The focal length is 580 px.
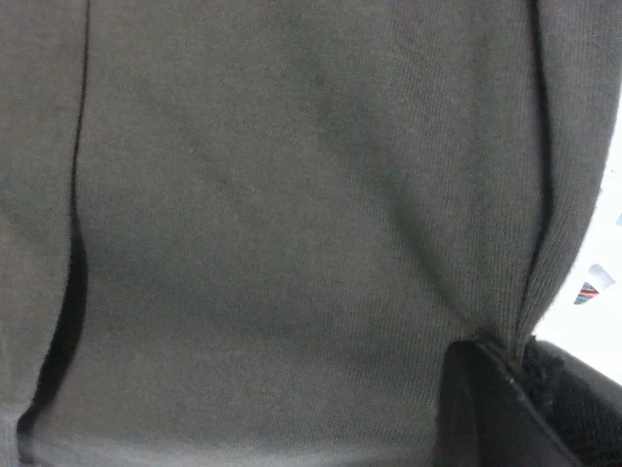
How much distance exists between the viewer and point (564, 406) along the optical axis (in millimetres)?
96

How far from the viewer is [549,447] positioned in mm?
84

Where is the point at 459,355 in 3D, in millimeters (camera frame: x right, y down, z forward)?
(27, 23, 110)

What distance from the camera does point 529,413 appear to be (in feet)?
0.301

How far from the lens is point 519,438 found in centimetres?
8.6

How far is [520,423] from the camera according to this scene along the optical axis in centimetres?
8.9

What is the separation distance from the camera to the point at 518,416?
0.091m

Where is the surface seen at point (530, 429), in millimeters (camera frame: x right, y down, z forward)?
(32, 29, 88)

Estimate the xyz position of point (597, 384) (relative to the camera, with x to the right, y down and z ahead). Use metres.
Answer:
(0.044, 0.024, 0.094)

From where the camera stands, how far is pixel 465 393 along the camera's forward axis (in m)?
0.102

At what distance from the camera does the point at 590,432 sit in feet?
0.294

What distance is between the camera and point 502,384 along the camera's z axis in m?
0.099
